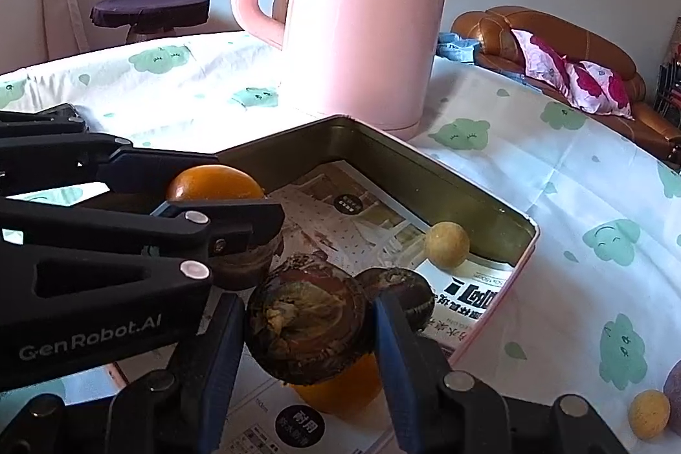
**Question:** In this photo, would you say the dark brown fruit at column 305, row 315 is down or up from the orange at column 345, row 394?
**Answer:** up

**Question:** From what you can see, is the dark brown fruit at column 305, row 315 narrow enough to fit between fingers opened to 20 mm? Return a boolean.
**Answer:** false

